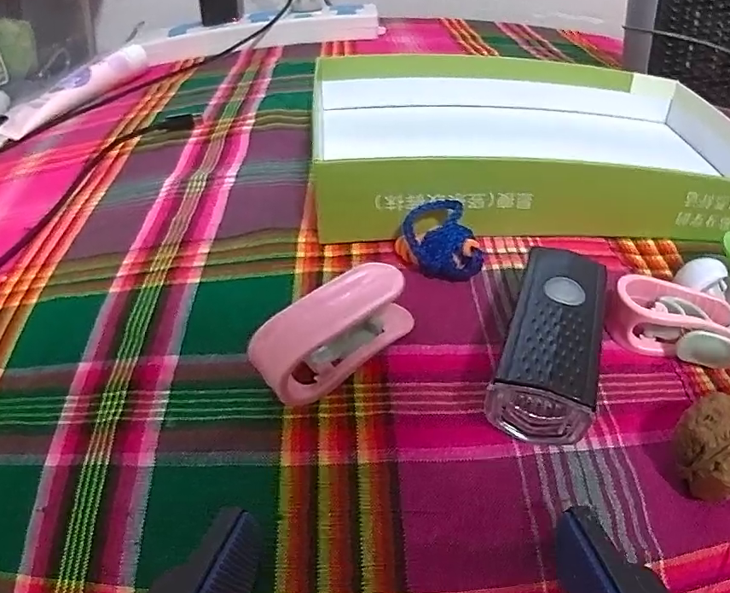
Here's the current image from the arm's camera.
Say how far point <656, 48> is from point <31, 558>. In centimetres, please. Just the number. 44.1
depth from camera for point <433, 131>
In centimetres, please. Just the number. 27.7
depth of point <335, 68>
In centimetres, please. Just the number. 28.8
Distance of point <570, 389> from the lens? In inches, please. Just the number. 4.6
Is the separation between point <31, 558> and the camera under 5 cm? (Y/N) N
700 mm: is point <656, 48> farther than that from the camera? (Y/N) N
